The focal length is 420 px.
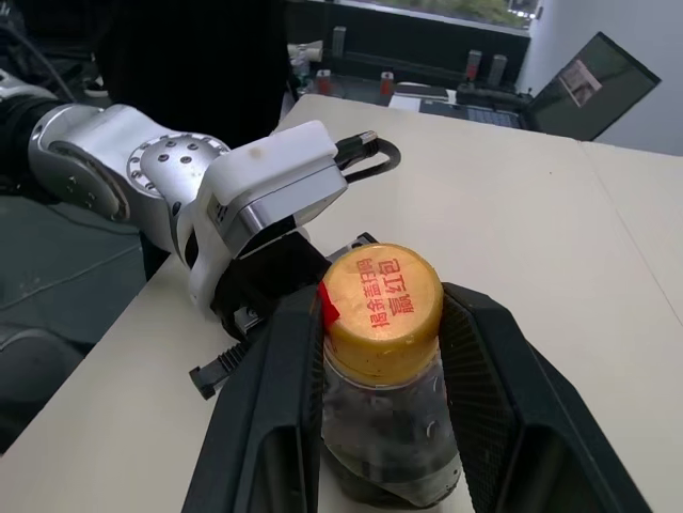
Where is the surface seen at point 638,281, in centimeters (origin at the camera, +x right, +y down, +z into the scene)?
(26.6, 2.2, 36.5)

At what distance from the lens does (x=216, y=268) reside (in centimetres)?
18.3

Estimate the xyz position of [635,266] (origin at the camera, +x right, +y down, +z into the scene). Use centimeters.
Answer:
(27.5, 0.9, 38.1)

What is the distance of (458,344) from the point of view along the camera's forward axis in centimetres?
8.2

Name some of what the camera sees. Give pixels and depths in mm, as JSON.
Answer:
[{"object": "cap", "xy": [383, 300], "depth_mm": 92}]

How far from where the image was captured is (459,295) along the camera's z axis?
0.285 feet

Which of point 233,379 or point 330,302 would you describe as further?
point 330,302

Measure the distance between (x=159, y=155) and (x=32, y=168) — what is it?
0.092m

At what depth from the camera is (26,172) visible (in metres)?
0.261

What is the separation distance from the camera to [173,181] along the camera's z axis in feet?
0.715

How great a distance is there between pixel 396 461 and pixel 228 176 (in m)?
0.109

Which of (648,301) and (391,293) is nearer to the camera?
(391,293)

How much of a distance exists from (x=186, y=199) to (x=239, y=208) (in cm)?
9.0

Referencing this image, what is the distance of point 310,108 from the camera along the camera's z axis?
731 mm

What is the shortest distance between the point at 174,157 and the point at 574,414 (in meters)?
0.220

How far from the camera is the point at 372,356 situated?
9.0 cm

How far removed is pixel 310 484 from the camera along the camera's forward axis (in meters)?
0.066
